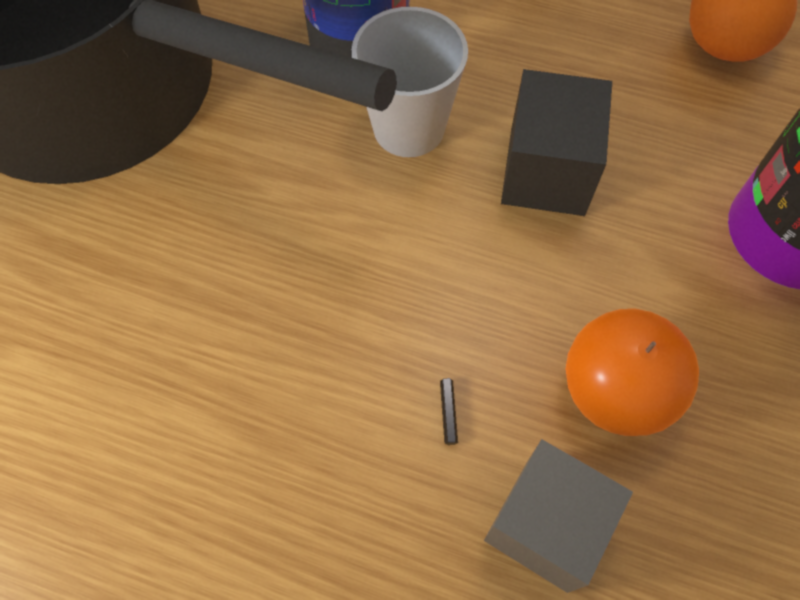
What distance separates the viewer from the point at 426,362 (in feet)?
1.53

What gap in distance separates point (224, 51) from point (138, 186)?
14.8 centimetres

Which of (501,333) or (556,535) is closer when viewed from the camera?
(556,535)

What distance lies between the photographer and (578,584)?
37.6 centimetres

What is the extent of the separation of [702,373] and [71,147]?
0.42m

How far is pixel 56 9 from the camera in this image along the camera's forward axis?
588 millimetres

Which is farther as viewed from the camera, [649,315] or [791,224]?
[791,224]

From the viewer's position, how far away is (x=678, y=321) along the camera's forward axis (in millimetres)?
479

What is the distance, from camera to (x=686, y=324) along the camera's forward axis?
47.8cm

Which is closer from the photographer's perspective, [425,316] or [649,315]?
[649,315]

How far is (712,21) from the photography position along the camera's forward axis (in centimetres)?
52.9

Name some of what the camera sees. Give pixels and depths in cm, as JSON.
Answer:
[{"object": "cup", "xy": [417, 67], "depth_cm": 52.5}, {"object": "block", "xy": [557, 142], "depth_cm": 46.4}]

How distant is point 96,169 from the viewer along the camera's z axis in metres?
0.52

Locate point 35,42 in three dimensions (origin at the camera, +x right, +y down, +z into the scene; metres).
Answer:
(-0.276, -0.195, 0.574)

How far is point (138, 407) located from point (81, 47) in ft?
0.69

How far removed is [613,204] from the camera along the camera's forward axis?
51.5cm

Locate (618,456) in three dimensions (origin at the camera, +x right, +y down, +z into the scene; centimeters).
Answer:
(12.7, 9.1, 44.2)

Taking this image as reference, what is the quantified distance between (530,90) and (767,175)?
151 millimetres
